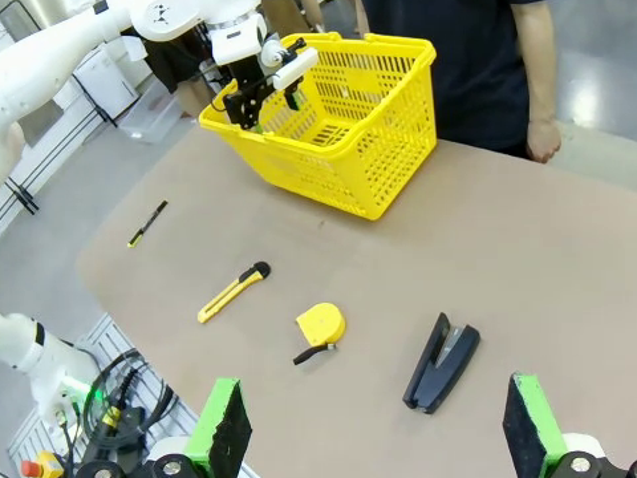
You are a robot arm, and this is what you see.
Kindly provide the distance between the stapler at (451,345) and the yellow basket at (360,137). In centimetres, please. 28.2
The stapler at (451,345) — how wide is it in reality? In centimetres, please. 5.0
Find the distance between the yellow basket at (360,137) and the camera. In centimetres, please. 59.5
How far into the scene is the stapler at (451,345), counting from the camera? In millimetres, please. 569
